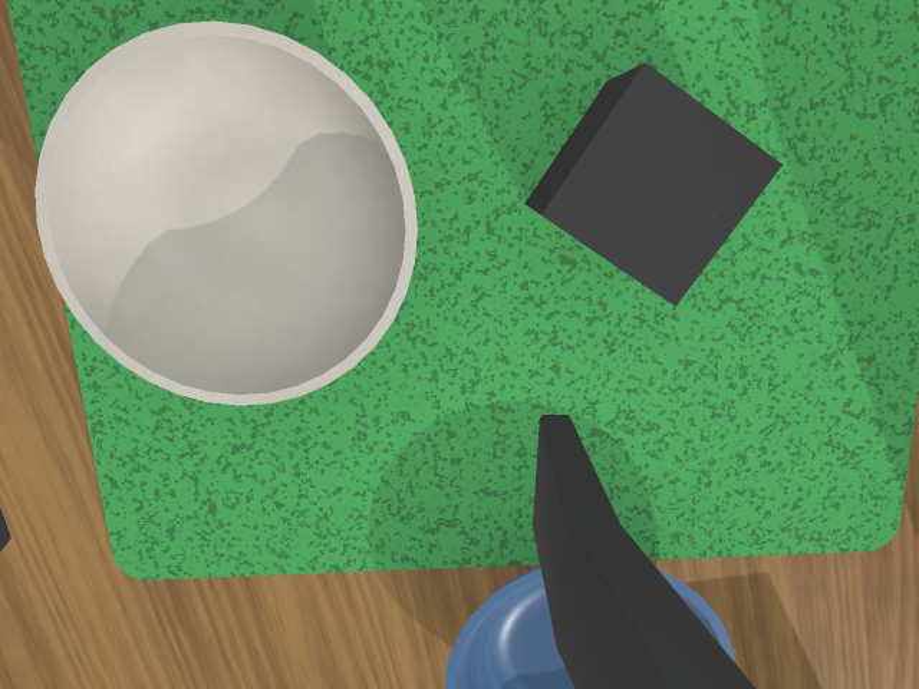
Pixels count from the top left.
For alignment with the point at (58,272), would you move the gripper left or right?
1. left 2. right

1. left

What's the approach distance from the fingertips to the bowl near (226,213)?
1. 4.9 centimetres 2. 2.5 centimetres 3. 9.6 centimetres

3. 9.6 centimetres

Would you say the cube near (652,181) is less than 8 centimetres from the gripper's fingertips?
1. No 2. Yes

1. No

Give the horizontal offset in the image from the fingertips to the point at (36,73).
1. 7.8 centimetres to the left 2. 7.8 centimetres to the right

1. 7.8 centimetres to the left

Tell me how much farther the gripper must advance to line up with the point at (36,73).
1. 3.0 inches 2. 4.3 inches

2. 4.3 inches

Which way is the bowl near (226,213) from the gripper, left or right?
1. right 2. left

2. left

